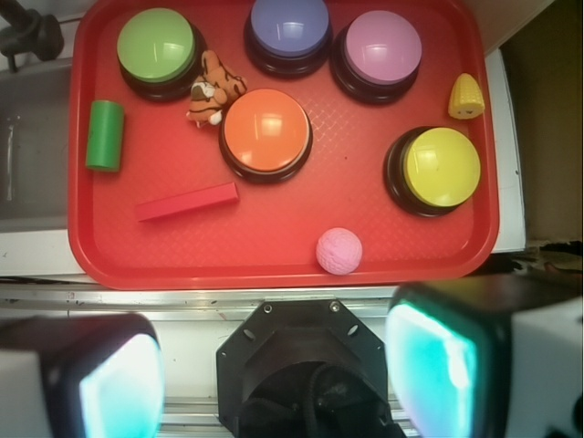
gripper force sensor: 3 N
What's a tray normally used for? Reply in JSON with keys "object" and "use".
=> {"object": "tray", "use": "carrying or holding items"}
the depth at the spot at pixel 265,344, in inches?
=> 10.1
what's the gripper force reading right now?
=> 3 N
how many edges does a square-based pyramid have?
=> A square-based pyramid has eight edges.
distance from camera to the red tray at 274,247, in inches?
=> 11.2
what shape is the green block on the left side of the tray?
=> It's a cylinder.
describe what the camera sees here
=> A tray holding several colourful push buttons and a few small toys and blocks, with the gripper's glowing fingers at the bottom of the view.
